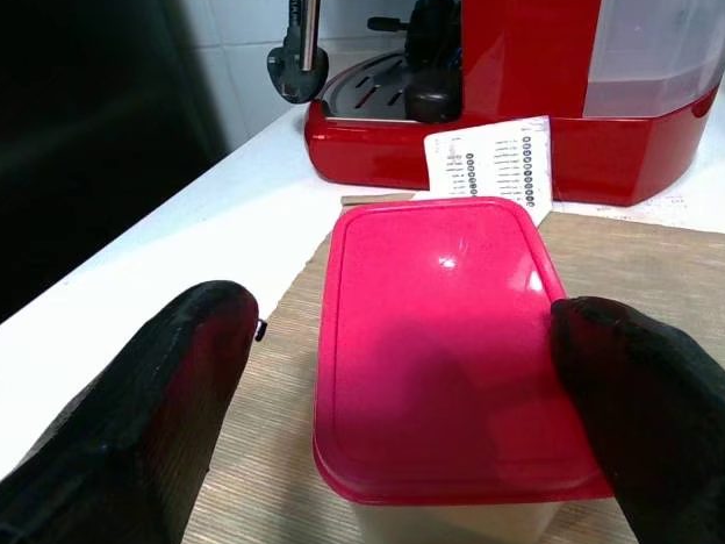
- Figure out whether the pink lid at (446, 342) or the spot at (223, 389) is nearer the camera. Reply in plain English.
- Looks like the spot at (223, 389).
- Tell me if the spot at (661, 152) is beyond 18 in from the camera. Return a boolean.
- false
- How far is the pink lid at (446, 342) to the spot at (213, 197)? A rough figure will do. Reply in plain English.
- Close to 11 in.
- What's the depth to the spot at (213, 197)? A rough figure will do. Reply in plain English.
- 13 in or so.
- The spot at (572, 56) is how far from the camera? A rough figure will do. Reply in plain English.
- I'd estimate 9 in.
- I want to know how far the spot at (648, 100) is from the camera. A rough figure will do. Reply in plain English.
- About 9 in.
